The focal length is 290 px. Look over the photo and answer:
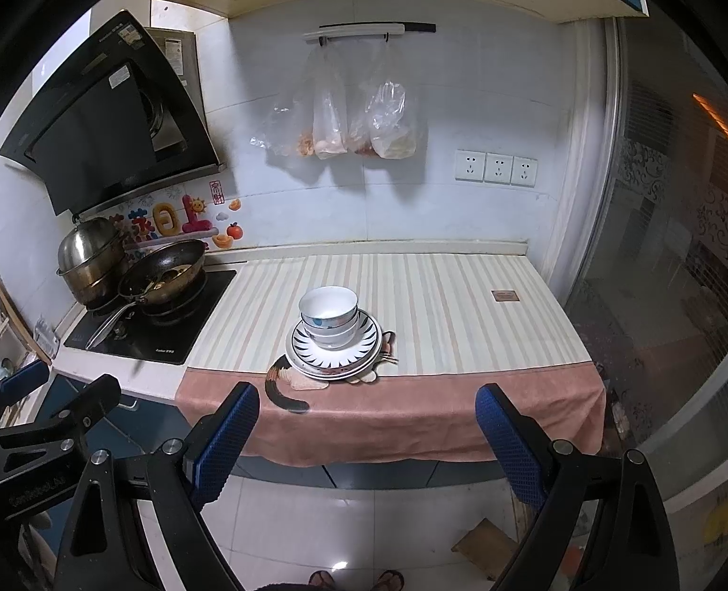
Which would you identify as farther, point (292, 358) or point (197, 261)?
point (197, 261)

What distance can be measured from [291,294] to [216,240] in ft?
1.262

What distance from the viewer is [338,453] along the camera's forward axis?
1.868ft

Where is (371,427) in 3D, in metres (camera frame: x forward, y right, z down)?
(0.510, 0.013, 0.246)

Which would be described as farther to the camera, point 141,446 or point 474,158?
point 141,446

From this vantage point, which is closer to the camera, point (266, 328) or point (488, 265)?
point (266, 328)

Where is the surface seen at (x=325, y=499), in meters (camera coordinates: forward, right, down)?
(0.968, -0.157, 0.817)

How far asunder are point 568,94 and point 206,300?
122.8 cm

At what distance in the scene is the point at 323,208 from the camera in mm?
837

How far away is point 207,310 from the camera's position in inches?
29.31

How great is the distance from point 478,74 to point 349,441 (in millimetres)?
927

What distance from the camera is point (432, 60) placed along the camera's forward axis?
54.8 cm

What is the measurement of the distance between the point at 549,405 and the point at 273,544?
1.101 metres

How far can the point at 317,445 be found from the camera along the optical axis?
55.4 cm

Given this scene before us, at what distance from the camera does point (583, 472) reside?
54 millimetres

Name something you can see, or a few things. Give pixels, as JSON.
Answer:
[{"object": "glass door", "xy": [676, 268]}]

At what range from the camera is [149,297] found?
59.8 centimetres

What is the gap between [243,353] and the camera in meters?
0.619
